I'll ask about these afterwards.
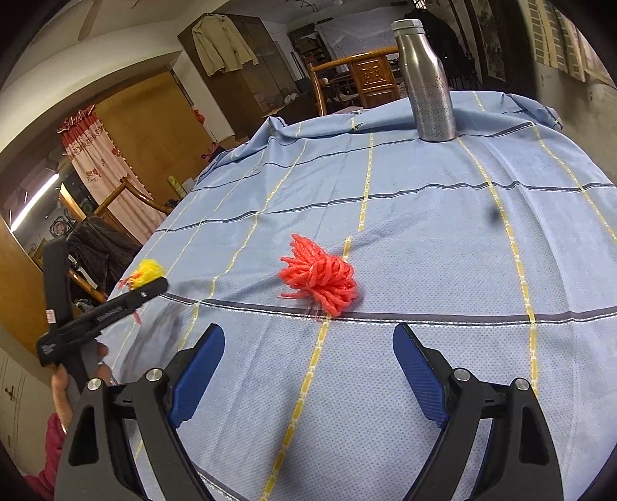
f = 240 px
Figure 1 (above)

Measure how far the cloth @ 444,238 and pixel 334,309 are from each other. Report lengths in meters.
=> 0.115
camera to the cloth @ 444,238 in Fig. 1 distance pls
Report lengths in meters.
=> 0.185
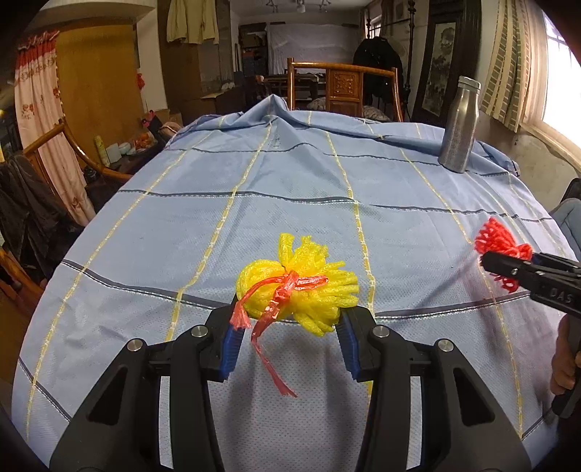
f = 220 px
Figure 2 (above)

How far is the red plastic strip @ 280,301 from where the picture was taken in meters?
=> 0.084
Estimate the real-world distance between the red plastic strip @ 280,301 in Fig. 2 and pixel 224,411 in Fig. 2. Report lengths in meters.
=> 0.103
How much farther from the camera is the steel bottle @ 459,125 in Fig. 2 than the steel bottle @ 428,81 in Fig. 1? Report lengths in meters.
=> 0.075
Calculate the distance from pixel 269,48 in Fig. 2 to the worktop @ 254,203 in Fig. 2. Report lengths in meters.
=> 5.000
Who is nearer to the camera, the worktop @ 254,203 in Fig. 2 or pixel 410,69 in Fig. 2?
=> worktop @ 254,203 in Fig. 2
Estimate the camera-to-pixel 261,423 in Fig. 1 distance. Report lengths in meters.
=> 0.139
